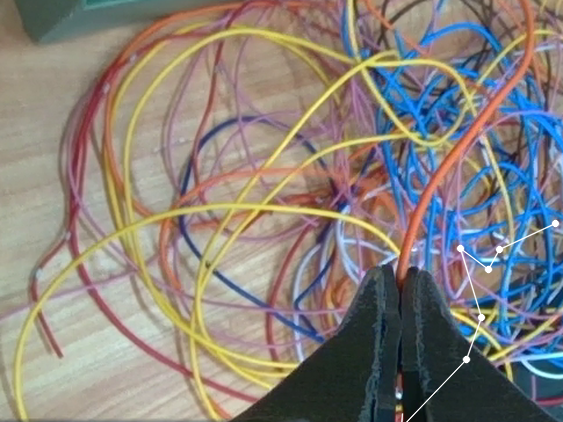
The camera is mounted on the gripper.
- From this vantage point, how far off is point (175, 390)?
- About 291 mm
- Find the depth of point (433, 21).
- About 347 mm
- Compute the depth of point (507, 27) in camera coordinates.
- About 371 mm
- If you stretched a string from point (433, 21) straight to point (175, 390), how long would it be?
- About 199 mm
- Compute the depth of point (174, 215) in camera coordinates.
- About 279 mm
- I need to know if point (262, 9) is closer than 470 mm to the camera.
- Yes
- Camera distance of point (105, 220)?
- About 282 mm
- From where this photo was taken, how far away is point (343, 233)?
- About 319 mm
